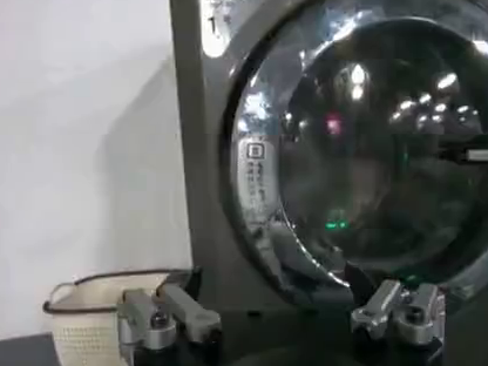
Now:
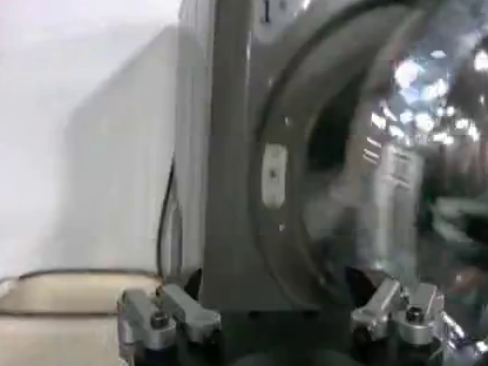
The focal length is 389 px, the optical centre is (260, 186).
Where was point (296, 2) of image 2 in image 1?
[239, 15]
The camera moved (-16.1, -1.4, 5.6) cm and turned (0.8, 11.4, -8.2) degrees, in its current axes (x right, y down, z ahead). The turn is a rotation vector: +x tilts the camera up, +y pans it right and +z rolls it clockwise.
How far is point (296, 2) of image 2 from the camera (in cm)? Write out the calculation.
Same point in image 1: (239, 15)
Lens distortion: small
Without the rotation = (239, 15) rotated by (-0.8, -11.4, 8.2) degrees = (185, 10)
Parallax in x = 185 - 296 = -111 px
Pixels from centre = 185 - 260 = -75 px
Depth = (focal length * move right - pixels from centre * move ahead) / parallax = (389 * (-16.1) - (-75) * 5.6) / (-111) = (-6262.9 - (-420)) / (-111) = -5842.9 / (-111) = 52.6 cm
